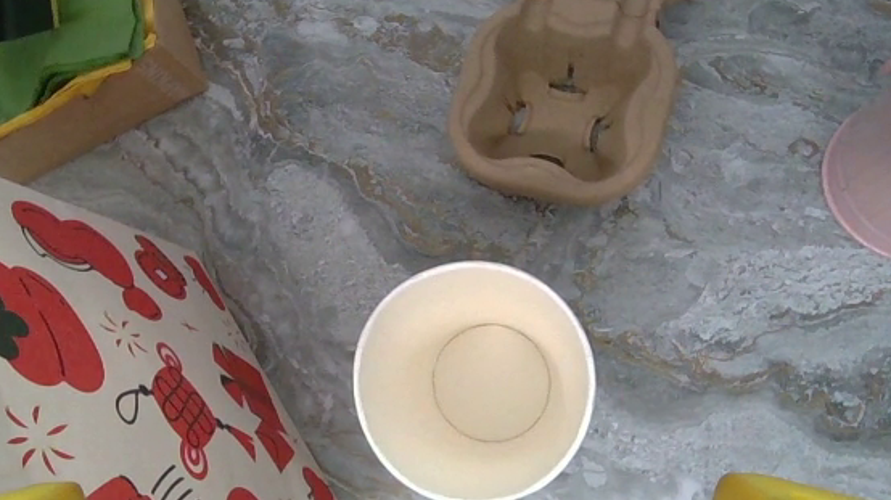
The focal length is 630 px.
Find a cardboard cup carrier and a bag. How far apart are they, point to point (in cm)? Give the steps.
Cardboard cup carrier: at (578, 47), depth ≈ 33.3 cm
Bag: at (23, 368), depth ≈ 18.7 cm
Difference in the image plane ≈ 25.7 cm
Depth difference = 33.3 - 18.7 = 14.6 cm
Straight-line distance = √(difference in the image plane² + depth difference²) = √(25.7² + 14.6²) = 29.6 cm
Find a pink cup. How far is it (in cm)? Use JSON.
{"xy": [872, 168], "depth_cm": 28.1}
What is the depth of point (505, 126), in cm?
35.8
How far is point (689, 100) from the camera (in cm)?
35.3
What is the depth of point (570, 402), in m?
0.250
